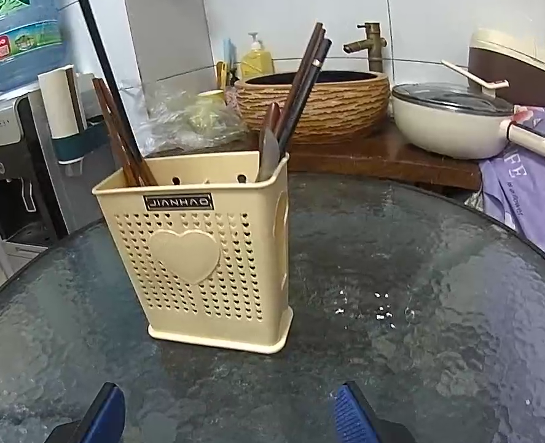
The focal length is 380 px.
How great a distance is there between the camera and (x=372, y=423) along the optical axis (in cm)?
8.7

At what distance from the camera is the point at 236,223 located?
25.5 centimetres

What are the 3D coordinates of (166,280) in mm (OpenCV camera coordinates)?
(-87, 48, 300)

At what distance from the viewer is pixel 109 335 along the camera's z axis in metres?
0.347

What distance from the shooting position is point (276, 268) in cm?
27.8

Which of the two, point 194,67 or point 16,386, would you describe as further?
point 194,67

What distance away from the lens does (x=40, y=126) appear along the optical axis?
0.771 meters

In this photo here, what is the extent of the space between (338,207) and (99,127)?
0.643m

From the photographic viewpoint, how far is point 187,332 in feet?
1.077

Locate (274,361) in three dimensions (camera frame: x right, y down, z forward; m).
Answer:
(0.003, 0.118, 0.305)

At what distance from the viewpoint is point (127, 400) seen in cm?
27.1

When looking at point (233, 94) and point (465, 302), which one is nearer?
point (465, 302)

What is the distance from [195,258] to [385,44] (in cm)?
98.1

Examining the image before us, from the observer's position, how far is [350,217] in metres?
0.529

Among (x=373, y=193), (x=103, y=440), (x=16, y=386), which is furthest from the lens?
(x=373, y=193)

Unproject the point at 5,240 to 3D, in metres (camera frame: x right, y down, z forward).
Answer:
(-0.818, 0.026, 0.959)

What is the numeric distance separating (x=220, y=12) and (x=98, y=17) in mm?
442

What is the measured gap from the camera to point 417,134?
2.432ft

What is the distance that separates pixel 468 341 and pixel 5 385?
45.4 centimetres

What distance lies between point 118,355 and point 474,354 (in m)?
0.332

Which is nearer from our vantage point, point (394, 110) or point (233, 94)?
point (394, 110)

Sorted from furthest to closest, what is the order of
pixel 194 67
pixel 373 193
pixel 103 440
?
pixel 194 67, pixel 373 193, pixel 103 440

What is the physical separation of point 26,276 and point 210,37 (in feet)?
3.387
